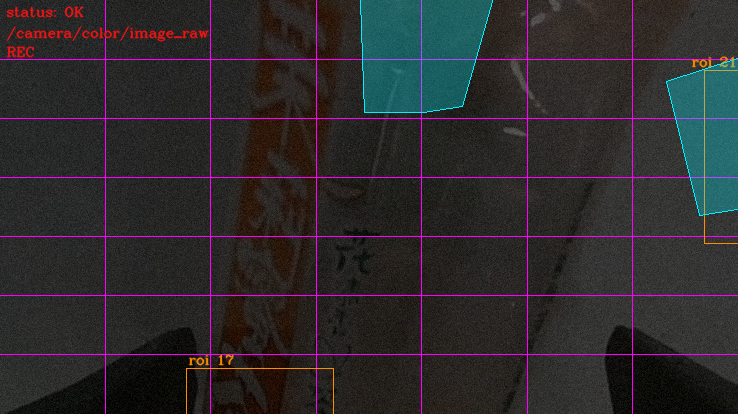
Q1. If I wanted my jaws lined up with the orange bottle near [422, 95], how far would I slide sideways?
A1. right: 0.003 m

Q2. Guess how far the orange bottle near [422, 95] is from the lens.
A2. 0.086 m

